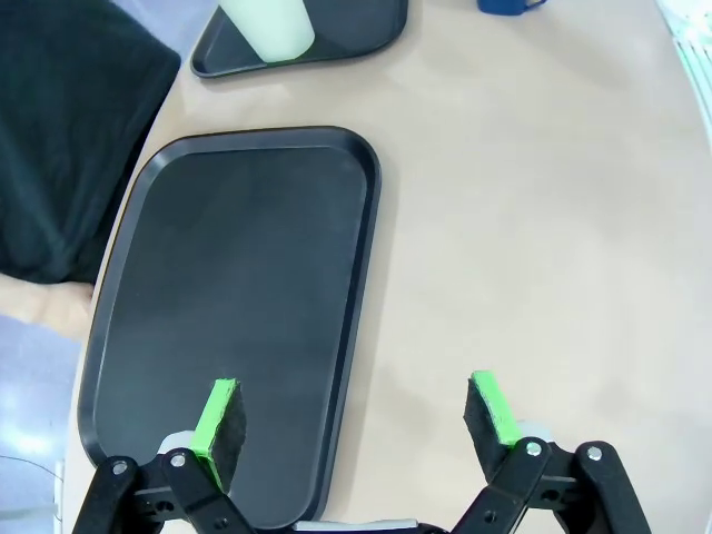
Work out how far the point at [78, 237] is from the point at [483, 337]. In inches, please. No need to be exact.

About 18 inches.

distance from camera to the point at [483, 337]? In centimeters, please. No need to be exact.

About 27 centimeters.

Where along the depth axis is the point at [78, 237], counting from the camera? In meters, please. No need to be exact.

About 0.40 meters.

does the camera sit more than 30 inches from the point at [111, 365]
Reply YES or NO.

NO.

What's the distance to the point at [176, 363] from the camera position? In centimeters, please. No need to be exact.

About 32 centimeters.

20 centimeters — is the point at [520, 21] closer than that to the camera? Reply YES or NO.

NO.

